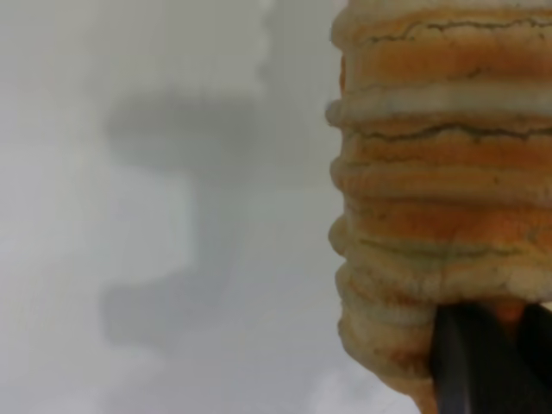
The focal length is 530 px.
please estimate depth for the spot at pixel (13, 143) About 21.2 centimeters
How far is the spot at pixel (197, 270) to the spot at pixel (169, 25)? About 10.1 centimeters
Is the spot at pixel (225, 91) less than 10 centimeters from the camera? No
